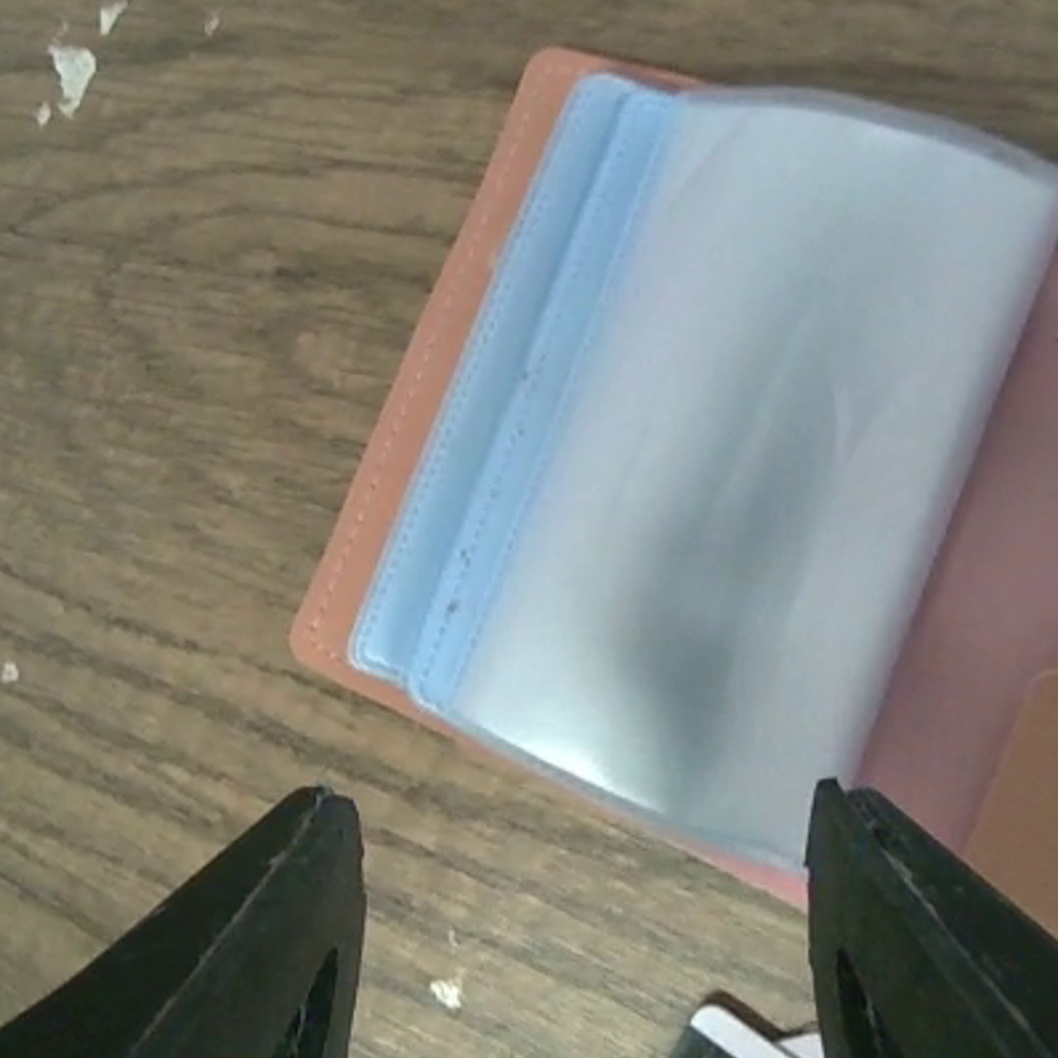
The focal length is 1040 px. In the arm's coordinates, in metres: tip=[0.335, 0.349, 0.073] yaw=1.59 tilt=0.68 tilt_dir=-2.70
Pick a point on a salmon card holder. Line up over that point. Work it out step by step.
Salmon card holder: at (851, 439)
Going straight down, the gripper lands at: (686, 798)
Gap right in the picture ≈ 0.023 m
Gap up in the picture ≈ 0.046 m
Picture right, in the arm's axes = (cos(yaw), sin(yaw)) = (cos(1.59), sin(1.59)) = (-0.019, 1.000)
Picture up, in the arm's axes = (-sin(yaw), cos(yaw)) = (-1.000, -0.019)
Move = gap right * picture right + gap up * picture up = 0.023 * (-0.019, 1.000) + 0.046 * (-1.000, -0.019) = (-0.046, 0.022) m
New position = tip + move = (0.335, 0.349) + (-0.046, 0.022) = (0.289, 0.371) m
Length of the move = sqrt((-0.046)^2 + 0.022^2) = 0.051 m
Lined up before the move (within 0.02 m)? 0.051 >= 0.02, so no
